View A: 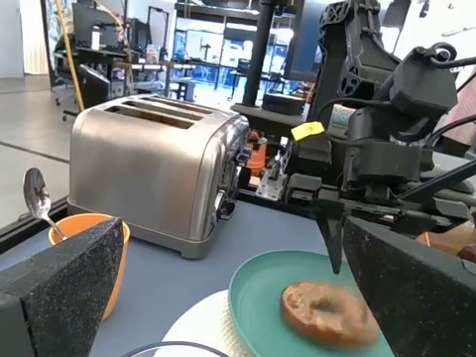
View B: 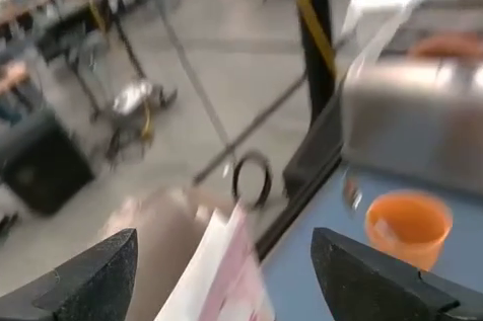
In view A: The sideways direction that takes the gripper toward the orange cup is left.
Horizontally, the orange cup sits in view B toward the right.
